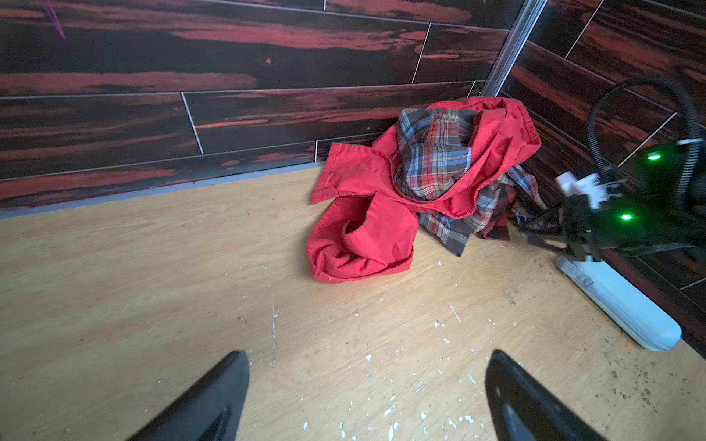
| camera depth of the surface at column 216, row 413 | 8 cm |
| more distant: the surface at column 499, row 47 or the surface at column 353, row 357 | the surface at column 499, row 47 |
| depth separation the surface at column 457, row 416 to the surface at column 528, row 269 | 18 cm |
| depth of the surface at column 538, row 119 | 62 cm |
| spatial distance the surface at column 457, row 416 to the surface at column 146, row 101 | 58 cm |
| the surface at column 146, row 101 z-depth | 35 cm |
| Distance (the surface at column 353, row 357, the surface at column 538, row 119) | 67 cm |
